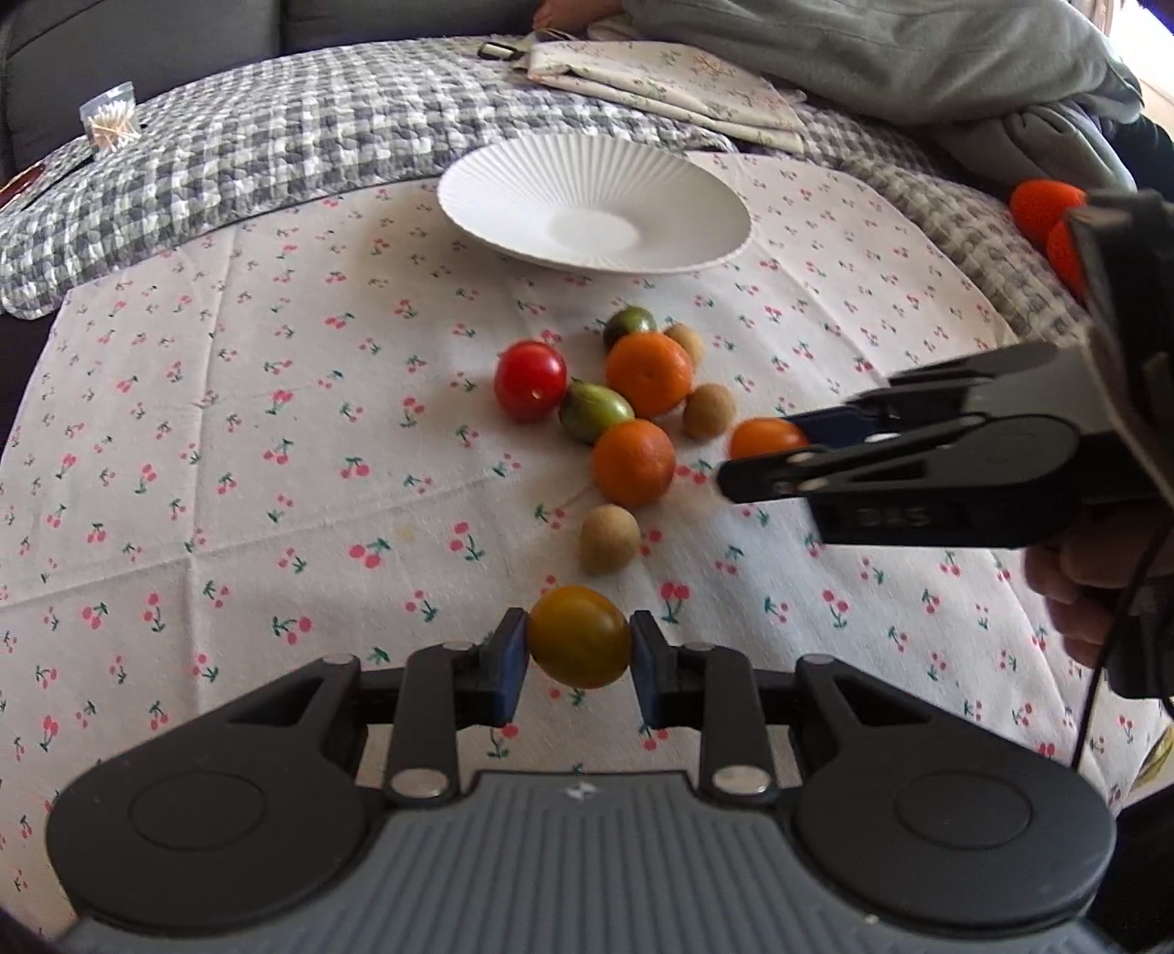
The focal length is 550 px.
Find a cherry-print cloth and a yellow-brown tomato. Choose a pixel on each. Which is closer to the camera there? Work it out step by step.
Cherry-print cloth: pixel (219, 478), depth: about 23.0 cm
Yellow-brown tomato: pixel (579, 635), depth: about 14.0 cm
Comparison: 14.0 < 23.0
Answer: yellow-brown tomato
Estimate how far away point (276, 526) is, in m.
0.221
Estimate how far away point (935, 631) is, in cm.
21.8
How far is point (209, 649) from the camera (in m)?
0.185
